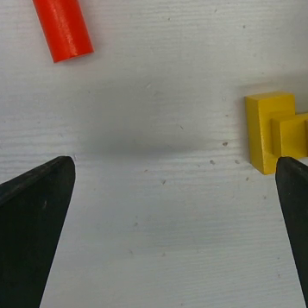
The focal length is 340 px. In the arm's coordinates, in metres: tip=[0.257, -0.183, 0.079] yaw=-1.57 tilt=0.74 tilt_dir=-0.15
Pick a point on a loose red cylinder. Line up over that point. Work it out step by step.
Loose red cylinder: at (59, 12)
Spot straight below the gripper: (159, 147)
Error right in the picture ≈ -0.057 m
Error up in the picture ≈ 0.082 m
Picture right, in the arm's axes = (cos(yaw), sin(yaw)) = (cos(-1.57), sin(-1.57)) = (0.001, -1.000)
Picture up, in the arm's axes = (-sin(yaw), cos(yaw)) = (1.000, 0.001)
Move = error right × picture right + error up × picture up = -0.057 × (0.001, -1.000) + 0.082 × (1.000, 0.001) = (0.082, 0.057) m
Target = tip + move = (0.257, -0.183) + (0.082, 0.057) = (0.339, -0.126) m
Distance to move = √(0.082² + 0.057²) = 0.100 m
Lined up before the move (within 0.02 m)? 0.100 ≥ 0.02, so no
